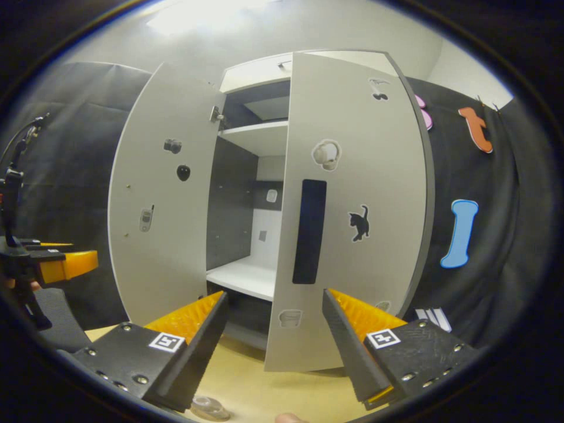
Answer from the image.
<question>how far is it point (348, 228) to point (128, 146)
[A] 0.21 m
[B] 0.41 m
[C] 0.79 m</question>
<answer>[B]</answer>
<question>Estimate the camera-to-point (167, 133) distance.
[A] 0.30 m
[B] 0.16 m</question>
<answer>[A]</answer>
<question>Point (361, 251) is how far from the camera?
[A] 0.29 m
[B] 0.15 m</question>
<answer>[A]</answer>
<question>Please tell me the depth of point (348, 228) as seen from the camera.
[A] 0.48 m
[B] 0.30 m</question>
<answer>[B]</answer>
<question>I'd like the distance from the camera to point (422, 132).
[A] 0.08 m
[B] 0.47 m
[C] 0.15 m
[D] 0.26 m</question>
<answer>[D]</answer>
